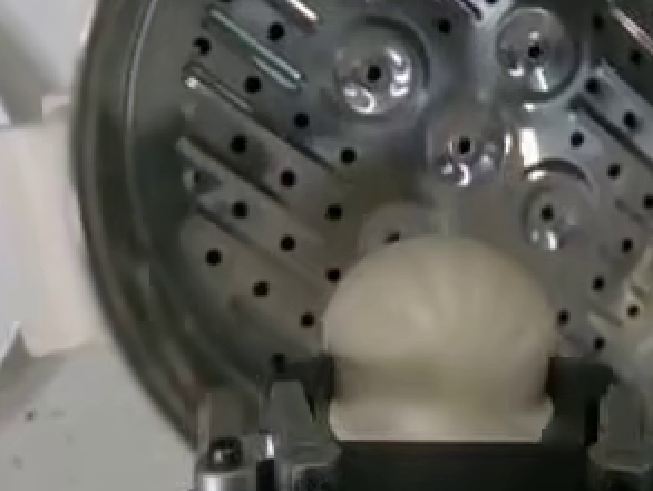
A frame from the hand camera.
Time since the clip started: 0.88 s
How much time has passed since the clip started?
0.88 s have passed since the clip started.
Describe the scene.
A rounded, cream-white object that looks like a bun is at the gripper's dark jaws. Behind it is a round, shiny metal tray with many small holes and raised ridges, resting on a pale surface.
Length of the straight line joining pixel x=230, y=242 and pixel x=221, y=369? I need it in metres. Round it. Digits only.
0.05
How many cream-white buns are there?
There is one cream-white bun.
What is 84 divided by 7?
84 divided by 7 is 12.
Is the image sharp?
No, the image looks somewhat soft and blurry.
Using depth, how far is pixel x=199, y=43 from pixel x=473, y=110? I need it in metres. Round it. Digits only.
0.11
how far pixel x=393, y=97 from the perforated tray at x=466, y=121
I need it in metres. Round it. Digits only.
0.03
